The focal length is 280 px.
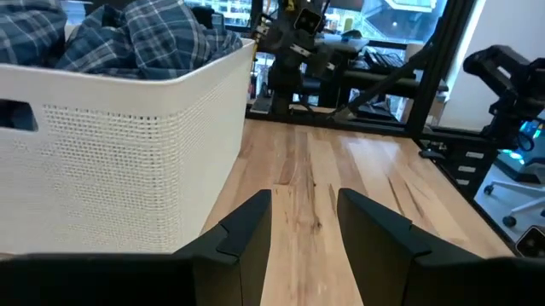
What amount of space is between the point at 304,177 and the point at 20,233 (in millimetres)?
417

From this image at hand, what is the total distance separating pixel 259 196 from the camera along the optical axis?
9.7 cm

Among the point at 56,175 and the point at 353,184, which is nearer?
the point at 56,175

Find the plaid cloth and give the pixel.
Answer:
(128, 37)

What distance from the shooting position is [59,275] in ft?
0.12

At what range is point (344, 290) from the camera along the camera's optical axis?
1.068ft

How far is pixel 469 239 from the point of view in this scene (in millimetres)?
419

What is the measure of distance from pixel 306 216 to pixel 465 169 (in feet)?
2.07

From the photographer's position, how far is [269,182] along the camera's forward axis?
1.708 feet

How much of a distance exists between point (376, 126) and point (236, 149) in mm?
462

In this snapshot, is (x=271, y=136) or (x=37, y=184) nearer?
(x=37, y=184)

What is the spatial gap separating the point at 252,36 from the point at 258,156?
0.25 m

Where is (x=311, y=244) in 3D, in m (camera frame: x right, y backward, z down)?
(0.055, -0.388, 0.129)

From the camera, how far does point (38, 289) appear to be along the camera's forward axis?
0.121 feet

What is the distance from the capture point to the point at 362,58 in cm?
130.3

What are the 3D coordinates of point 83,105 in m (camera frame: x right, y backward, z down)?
(-0.132, -0.193, -0.033)

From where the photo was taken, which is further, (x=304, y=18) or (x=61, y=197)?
(x=304, y=18)

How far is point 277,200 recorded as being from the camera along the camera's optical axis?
0.47 m
